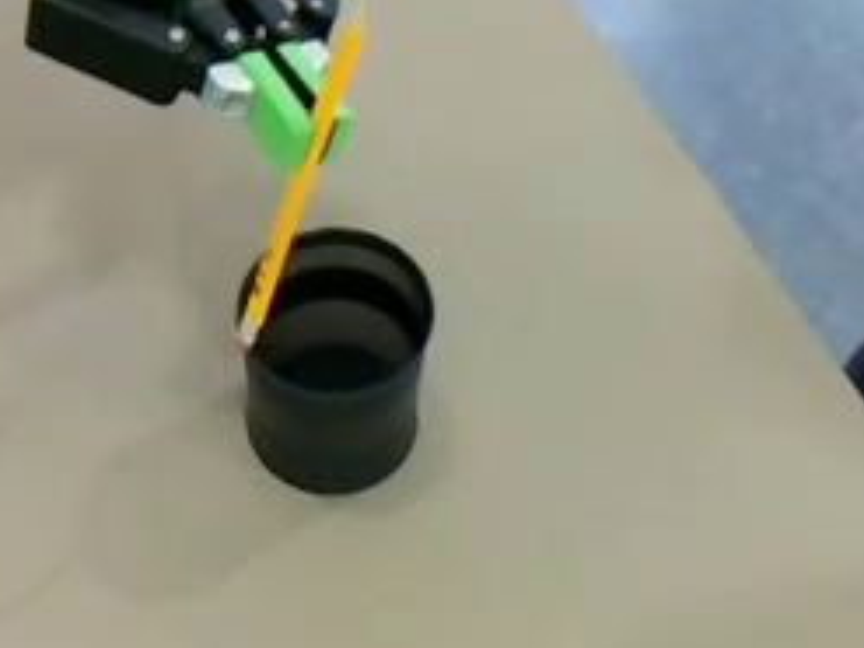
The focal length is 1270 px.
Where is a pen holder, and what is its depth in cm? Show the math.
Pixel: (337, 362)
Endpoints: (318, 493), (354, 233)
Size in pixels = √((354 − 318)² + (493 − 233)²) = 262 px
Physical size ≈ 12.2 cm
Distance from the camera = focal length × physical size ÷ size in pixels = 1270 × 12.2 ÷ 262 = 59.1 cm
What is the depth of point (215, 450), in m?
0.595
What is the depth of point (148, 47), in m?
0.414
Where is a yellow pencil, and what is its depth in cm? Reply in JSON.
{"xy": [306, 176], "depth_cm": 43.5}
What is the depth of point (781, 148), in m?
1.981
